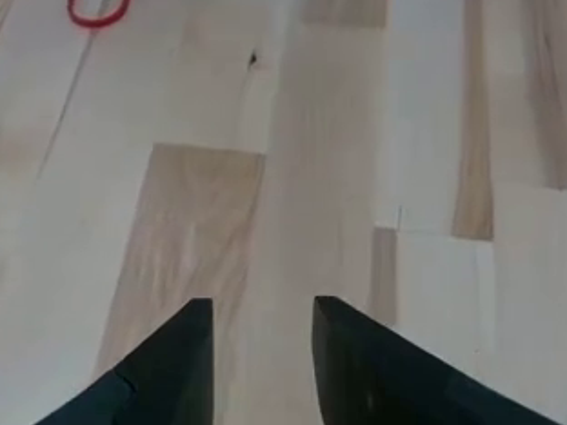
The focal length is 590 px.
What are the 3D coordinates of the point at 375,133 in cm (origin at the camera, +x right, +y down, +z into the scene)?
(3.6, -3.2, 24.6)

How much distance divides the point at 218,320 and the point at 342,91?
112mm

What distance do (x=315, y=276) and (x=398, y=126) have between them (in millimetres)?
76

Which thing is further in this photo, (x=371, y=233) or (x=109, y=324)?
(x=371, y=233)

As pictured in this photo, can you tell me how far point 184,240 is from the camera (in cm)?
21.9

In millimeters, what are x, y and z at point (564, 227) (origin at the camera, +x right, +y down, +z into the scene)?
(102, 6, 229)

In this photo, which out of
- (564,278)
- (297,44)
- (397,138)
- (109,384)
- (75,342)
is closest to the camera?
(109,384)

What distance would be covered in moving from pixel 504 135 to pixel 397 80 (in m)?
0.05

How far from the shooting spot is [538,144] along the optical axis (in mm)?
247

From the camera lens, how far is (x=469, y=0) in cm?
28.3

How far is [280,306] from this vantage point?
0.686ft

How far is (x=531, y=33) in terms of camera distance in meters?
0.28

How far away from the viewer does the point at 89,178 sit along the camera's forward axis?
0.753 feet

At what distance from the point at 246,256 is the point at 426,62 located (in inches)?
4.72

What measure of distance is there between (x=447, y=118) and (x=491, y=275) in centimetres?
6.9

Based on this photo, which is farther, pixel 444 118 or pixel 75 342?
pixel 444 118

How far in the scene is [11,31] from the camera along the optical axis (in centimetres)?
26.4

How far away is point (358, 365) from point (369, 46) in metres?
0.21

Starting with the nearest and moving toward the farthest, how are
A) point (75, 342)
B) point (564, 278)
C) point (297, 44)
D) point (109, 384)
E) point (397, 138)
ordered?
point (109, 384) < point (75, 342) < point (564, 278) < point (397, 138) < point (297, 44)

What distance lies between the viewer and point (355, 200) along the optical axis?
0.756ft

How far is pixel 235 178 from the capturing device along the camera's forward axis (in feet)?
0.76

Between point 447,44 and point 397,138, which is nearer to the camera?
point 397,138

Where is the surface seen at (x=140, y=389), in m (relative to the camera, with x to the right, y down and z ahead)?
(-0.017, 0.021, 0.068)
